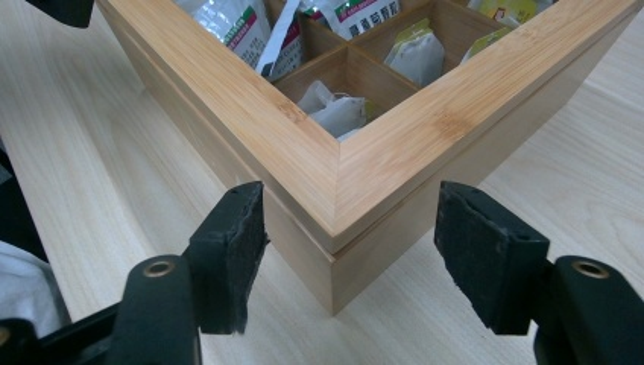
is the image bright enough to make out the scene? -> Yes, it's evenly lit and easy to see, though a bit soft.
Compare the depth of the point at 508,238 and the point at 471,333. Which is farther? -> point at 471,333
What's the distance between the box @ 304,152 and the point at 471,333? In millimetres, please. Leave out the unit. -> 124
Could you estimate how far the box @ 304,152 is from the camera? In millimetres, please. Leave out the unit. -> 103
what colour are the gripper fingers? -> Black
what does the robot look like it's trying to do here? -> It seems to be lining up its open gripper around a corner of the wooden box, maybe to grab or push it.
